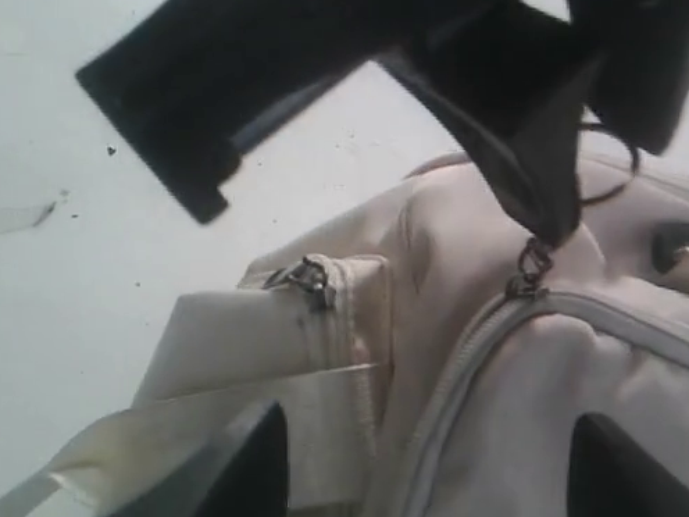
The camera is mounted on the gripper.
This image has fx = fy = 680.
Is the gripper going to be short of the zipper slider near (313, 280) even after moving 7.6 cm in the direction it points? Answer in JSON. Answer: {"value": true}
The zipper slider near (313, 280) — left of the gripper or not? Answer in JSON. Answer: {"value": true}
